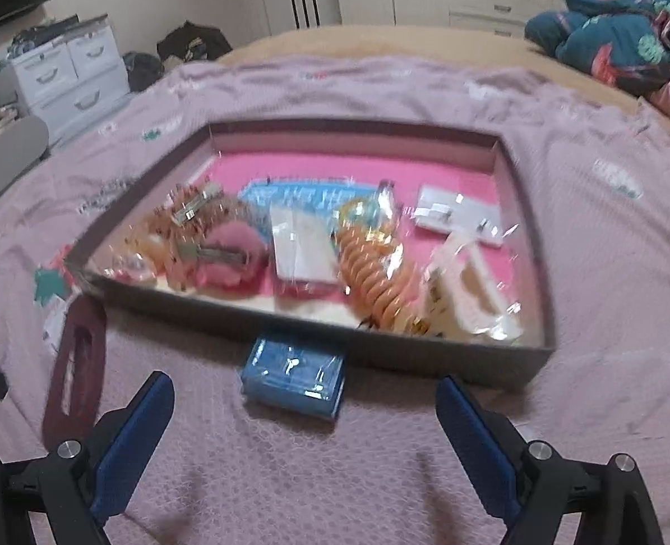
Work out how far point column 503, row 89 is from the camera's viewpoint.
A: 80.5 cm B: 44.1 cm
B

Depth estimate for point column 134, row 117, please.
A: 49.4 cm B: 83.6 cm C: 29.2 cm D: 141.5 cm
A

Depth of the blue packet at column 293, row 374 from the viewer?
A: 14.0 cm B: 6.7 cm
A

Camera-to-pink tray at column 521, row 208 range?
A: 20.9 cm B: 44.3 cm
A

